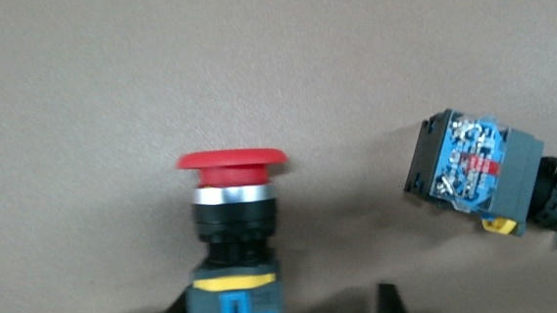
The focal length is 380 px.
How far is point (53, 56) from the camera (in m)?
0.147
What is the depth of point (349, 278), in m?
0.156
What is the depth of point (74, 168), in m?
0.146
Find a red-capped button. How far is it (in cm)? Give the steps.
Position in the image: (225, 168)
Edges: (231, 150), (233, 185)
Apparent size = √((233 - 231)² + (185 - 150)²) = 35 px
True size ≈ 1.2 cm
Distance from the camera = focal length × true size / apparent size = 380 × 1.2 / 35 = 13.0 cm
